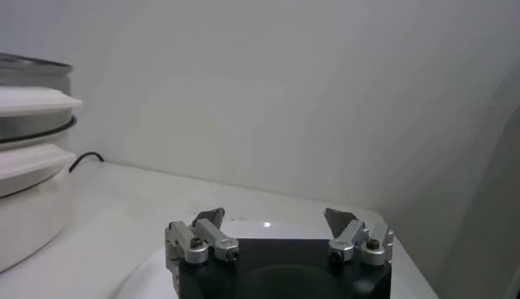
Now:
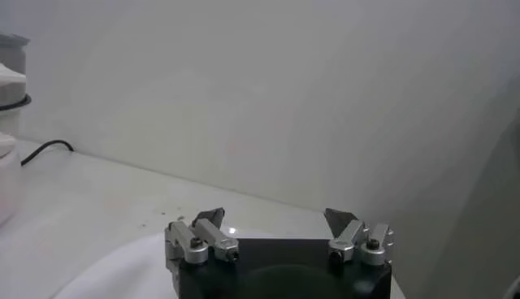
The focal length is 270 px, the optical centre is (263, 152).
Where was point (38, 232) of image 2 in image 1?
[90, 235]
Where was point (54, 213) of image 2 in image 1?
[99, 218]
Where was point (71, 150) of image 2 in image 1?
[102, 161]
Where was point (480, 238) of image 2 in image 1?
[493, 222]
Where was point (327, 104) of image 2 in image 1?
[337, 103]
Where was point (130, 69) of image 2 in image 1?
[152, 82]
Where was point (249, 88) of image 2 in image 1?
[264, 93]
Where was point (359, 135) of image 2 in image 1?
[370, 131]
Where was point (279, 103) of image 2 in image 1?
[293, 105]
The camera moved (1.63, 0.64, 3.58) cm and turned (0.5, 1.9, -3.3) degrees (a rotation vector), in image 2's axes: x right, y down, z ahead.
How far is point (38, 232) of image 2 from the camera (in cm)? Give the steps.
In image 1: (90, 235)
Lens distortion: small
With the camera's turn undone = (90, 235) rotated by (-0.5, -1.9, 3.3) degrees = (72, 229)
Disparity in x = 72 - 38 = 34 px
Pixels from centre = 72 - 263 = -191 px
Depth = (focal length * move right - pixels from centre * move ahead) / disparity = (270 * 1.63 - (-191) * 3.58) / 34 = (440.1 - (-683.78)) / 34 = 1123.88 / 34 = 33.1 cm
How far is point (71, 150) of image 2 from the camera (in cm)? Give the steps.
In image 1: (102, 161)
Lens distortion: small
With the camera's turn undone = (102, 161) rotated by (-0.5, -1.9, 3.3) degrees = (89, 154)
Disparity in x = 89 - 71 = 18 px
Pixels from centre = 89 - 263 = -174 px
Depth = (focal length * move right - pixels from centre * move ahead) / disparity = (270 * 1.63 - (-174) * 3.58) / 18 = (440.1 - (-622.92)) / 18 = 1063.02 / 18 = 59.1 cm
